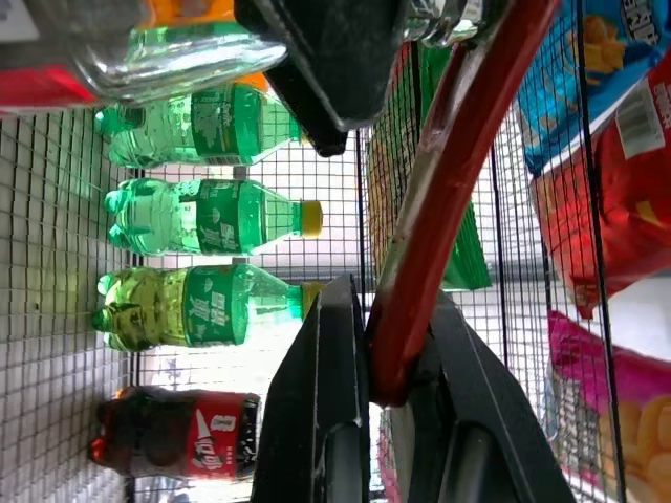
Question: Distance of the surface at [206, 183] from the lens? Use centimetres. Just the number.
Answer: 31.2

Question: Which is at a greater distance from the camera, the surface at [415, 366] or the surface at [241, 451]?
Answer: surface at [241, 451]

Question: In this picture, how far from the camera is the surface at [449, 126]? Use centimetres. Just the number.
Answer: 6.2

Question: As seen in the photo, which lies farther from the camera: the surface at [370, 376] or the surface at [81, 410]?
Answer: surface at [81, 410]

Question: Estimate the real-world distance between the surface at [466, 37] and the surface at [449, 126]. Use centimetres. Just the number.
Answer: 1.7

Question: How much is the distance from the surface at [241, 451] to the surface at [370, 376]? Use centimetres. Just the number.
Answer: 24.5

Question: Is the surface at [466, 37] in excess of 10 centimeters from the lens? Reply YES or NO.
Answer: NO

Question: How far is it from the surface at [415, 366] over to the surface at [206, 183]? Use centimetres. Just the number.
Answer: 27.6

